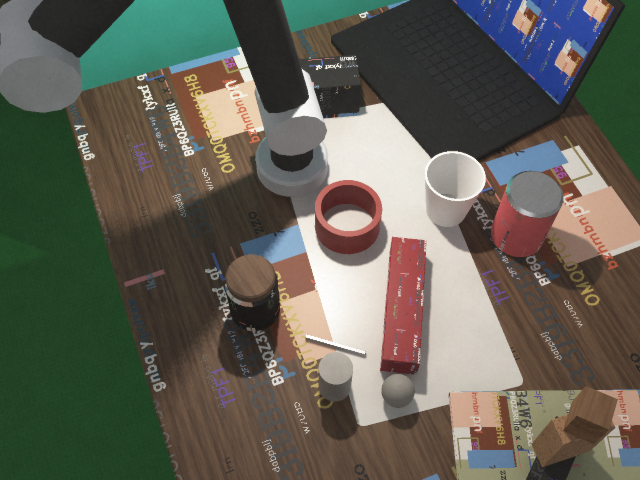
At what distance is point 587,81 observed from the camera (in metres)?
2.367

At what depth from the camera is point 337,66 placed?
1163 millimetres

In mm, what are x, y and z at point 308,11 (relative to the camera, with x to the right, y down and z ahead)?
(-21, -421, 1428)

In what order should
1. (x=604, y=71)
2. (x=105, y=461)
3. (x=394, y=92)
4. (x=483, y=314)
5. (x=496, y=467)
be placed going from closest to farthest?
(x=496, y=467)
(x=483, y=314)
(x=394, y=92)
(x=105, y=461)
(x=604, y=71)

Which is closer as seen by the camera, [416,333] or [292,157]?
[416,333]

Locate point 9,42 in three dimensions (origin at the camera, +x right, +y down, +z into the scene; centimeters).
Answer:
(-30.6, -19.4, 76.3)

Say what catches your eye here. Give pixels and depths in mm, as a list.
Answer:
- cup [454, 184]: 1109 mm

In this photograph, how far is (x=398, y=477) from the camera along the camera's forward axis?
92.2 cm

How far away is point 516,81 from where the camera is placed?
123.0 centimetres

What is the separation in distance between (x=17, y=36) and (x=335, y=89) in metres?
0.502

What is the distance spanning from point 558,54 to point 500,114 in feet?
0.394

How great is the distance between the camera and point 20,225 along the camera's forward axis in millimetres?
2087

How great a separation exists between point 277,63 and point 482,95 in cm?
42.5

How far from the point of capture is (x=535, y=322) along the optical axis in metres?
1.027

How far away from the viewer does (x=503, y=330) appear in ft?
3.350

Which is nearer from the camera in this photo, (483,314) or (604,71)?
(483,314)

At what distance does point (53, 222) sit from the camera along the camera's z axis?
2.092 meters

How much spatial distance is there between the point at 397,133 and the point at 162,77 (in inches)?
15.28
